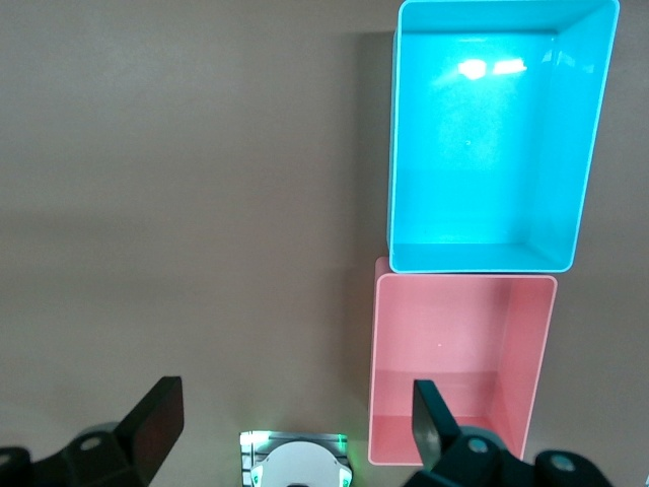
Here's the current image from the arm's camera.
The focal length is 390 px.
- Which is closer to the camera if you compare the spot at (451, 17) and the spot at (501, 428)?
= spot at (451, 17)
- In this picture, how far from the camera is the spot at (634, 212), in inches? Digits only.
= 23.2
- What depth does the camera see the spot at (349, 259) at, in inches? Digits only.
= 24.3
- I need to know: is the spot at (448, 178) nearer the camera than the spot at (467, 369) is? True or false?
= true
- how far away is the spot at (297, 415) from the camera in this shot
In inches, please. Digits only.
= 27.8
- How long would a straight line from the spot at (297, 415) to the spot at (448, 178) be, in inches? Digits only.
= 19.1
